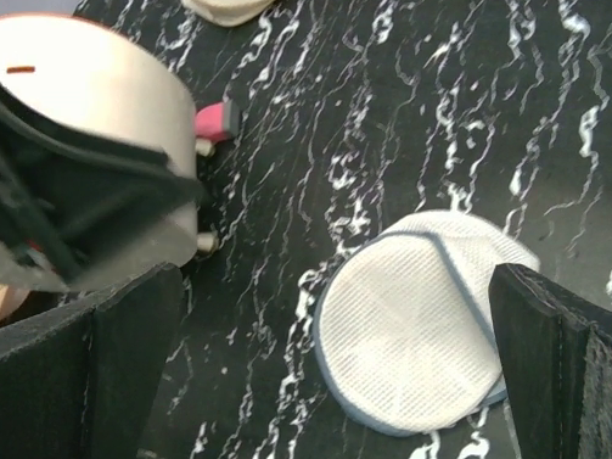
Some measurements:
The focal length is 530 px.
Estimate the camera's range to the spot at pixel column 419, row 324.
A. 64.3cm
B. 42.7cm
B. 42.7cm

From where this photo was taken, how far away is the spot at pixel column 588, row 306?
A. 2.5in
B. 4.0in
B. 4.0in

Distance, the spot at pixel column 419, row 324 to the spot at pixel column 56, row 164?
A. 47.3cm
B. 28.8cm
B. 28.8cm

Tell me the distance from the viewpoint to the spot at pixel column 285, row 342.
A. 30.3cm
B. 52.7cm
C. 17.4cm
B. 52.7cm

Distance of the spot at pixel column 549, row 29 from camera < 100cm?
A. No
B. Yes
B. Yes

